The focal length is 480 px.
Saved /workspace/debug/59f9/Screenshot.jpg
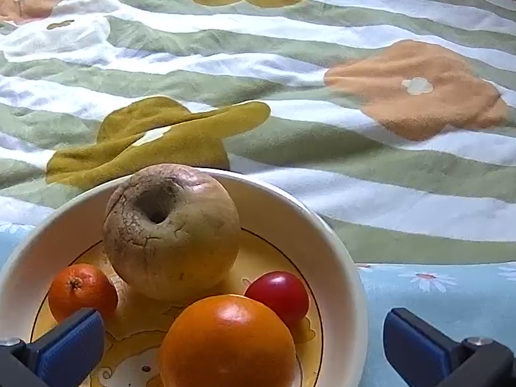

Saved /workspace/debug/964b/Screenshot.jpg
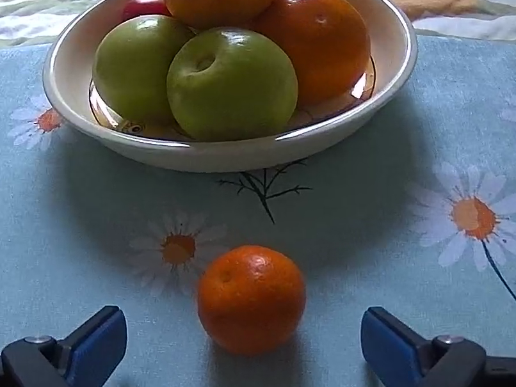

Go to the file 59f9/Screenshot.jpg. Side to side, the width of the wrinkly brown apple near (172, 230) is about seven centimetres.
